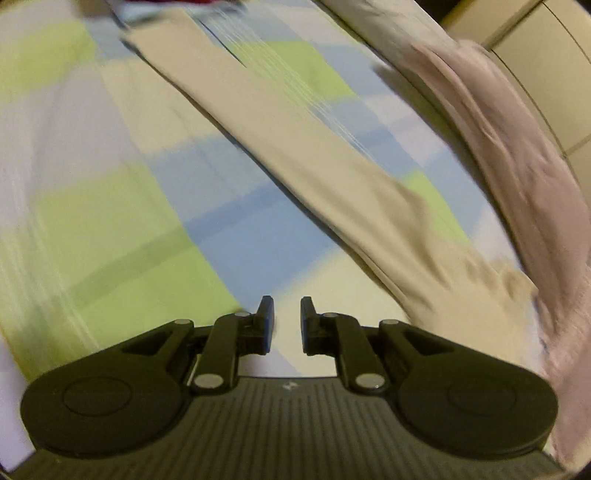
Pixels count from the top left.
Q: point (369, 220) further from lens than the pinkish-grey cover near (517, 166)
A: No
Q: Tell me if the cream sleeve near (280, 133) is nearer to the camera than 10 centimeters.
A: No
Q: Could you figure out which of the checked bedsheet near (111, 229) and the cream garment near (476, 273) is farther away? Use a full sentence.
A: Of the checked bedsheet near (111, 229) and the cream garment near (476, 273), the one with the larger depth is the cream garment.
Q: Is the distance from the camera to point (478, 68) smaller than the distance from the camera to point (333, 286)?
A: No
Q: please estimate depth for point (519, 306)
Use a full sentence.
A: The camera is separated from point (519, 306) by 37 centimeters.
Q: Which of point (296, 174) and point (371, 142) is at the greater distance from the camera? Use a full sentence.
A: Between point (296, 174) and point (371, 142), the one lying at greater depth is point (371, 142).
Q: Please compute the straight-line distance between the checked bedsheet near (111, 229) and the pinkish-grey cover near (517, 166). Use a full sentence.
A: The straight-line distance between the checked bedsheet near (111, 229) and the pinkish-grey cover near (517, 166) is 60 centimeters.
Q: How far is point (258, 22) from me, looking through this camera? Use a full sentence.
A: Relative to the camera, point (258, 22) sits at a depth of 32 centimeters.
